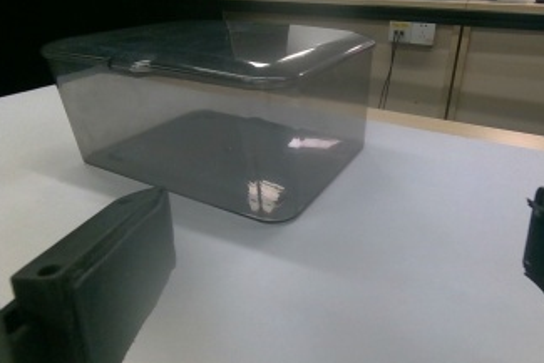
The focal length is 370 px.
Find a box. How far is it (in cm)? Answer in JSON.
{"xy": [216, 104], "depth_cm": 22.1}
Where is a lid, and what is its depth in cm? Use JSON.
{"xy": [246, 54], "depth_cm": 23.4}
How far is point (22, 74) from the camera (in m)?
1.167
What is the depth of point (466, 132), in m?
0.452
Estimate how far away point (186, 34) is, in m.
0.307
